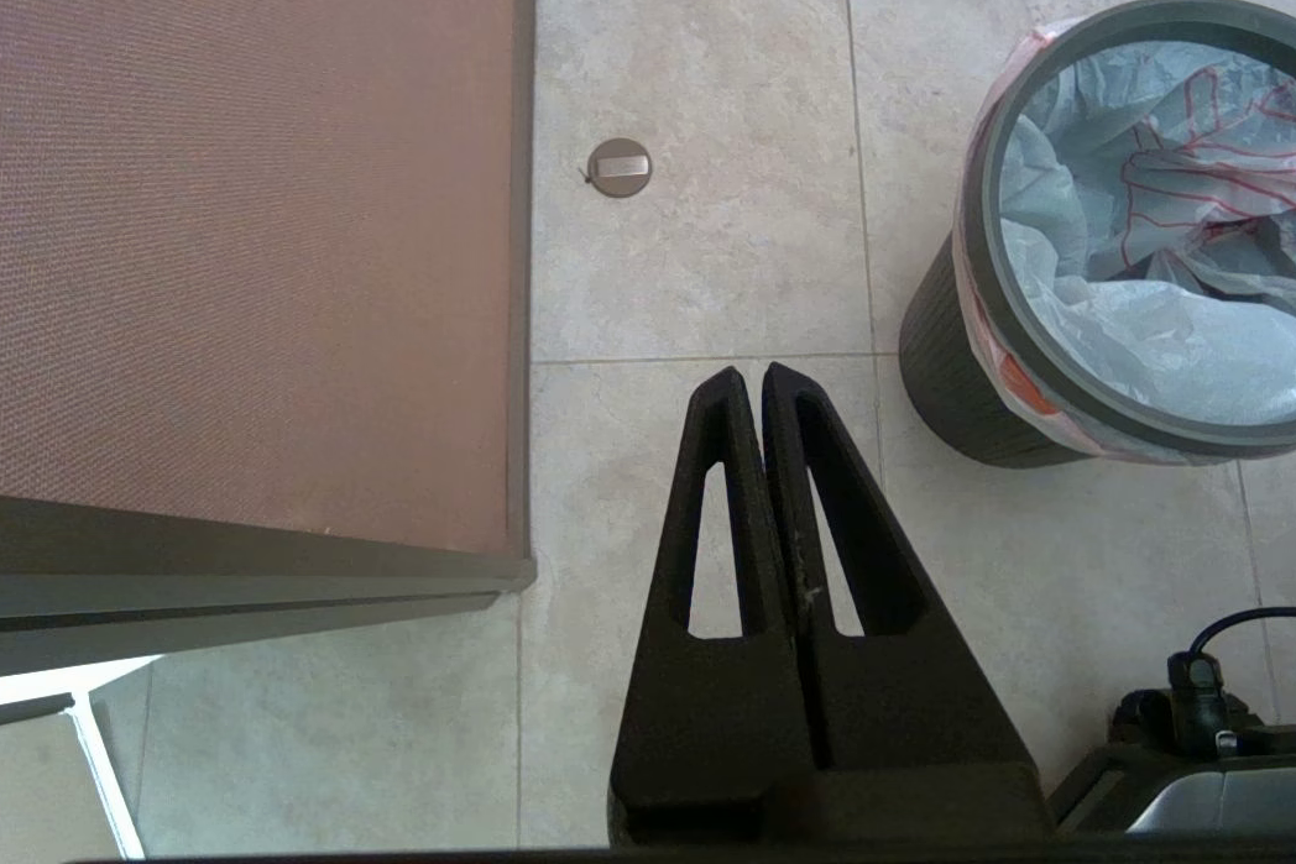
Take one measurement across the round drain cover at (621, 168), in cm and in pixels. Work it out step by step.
True size ≈ 5.7 cm
Opposite edges: (588, 168), (651, 168)
Size in the image = 651 − 588 = 63 px
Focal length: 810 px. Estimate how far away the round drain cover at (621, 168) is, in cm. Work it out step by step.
Depth = focal length × true size ÷ size in the image = 810 × 5.7 ÷ 63 = 73.3 cm
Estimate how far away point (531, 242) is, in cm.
71.1
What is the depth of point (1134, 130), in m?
0.478
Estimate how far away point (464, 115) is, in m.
0.538
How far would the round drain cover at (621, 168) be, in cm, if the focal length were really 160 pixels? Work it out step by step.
Depth = focal length × true size ÷ size in the image = 160 × 5.7 ÷ 63 = 14.5 cm
